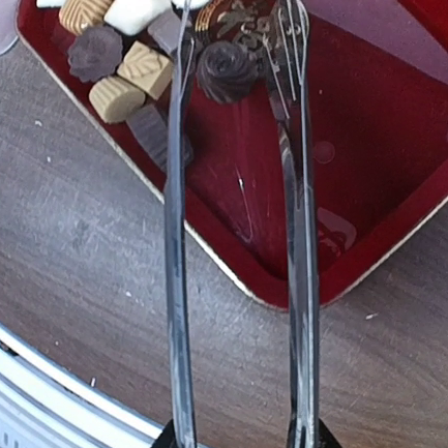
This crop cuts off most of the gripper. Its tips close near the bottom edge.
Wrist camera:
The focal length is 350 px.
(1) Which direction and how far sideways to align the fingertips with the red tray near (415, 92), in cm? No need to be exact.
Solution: right: 8 centimeters
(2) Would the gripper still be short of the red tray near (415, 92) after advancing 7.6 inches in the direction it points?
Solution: no
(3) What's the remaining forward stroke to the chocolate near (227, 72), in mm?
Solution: approx. 93 millimeters
